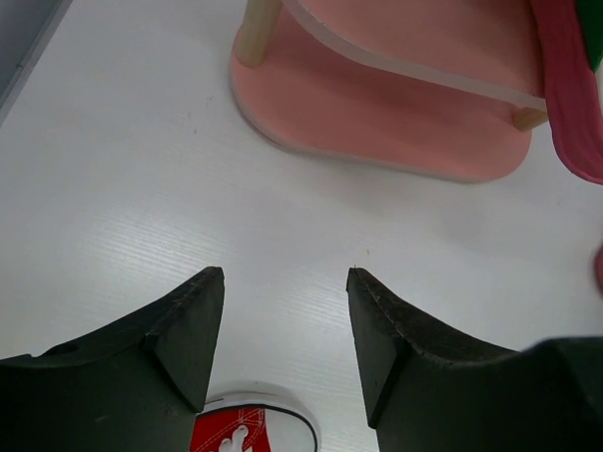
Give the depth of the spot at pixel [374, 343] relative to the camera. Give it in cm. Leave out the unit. 10.0
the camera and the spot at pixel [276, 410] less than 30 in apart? Yep.
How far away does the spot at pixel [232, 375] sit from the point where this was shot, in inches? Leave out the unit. 14.8
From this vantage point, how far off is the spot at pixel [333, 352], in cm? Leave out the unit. 41.1
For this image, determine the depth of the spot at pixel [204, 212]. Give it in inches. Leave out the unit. 15.7
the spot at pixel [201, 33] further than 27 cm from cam Yep.
